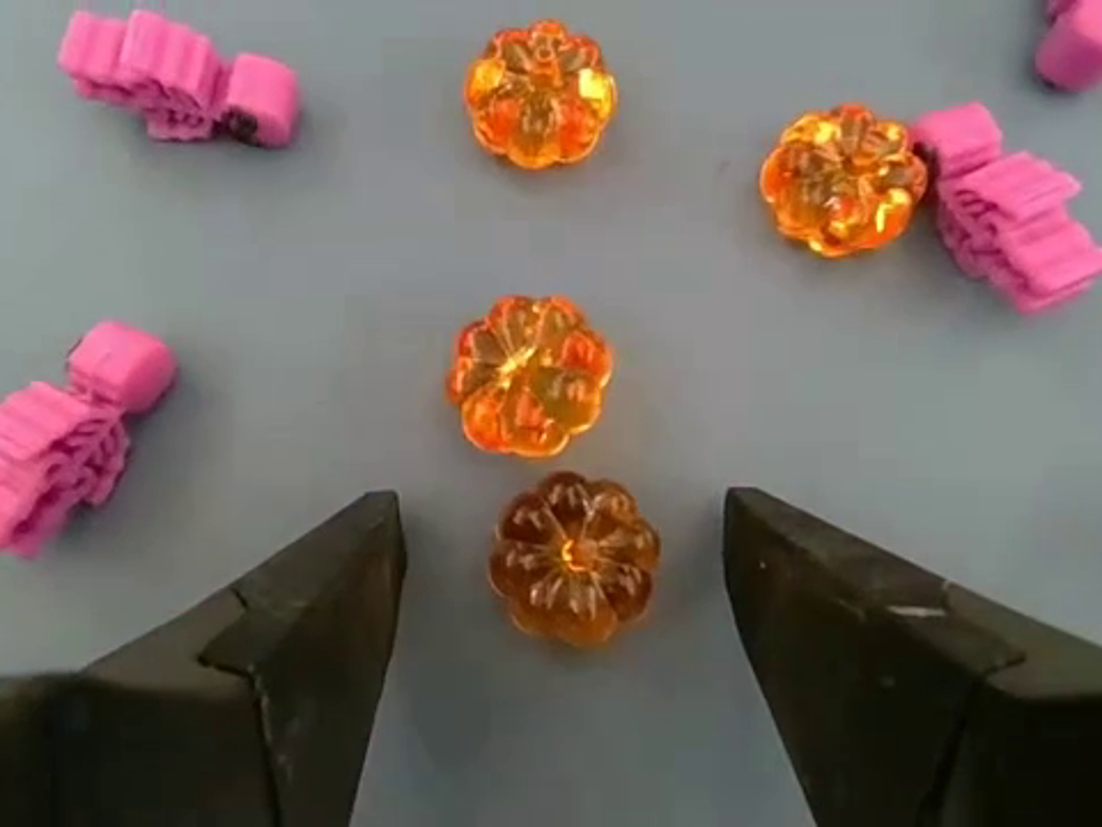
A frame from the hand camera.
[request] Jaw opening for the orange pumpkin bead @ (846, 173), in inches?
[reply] 0.9 inches
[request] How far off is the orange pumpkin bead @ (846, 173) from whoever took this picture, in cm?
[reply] 10.8 centimeters
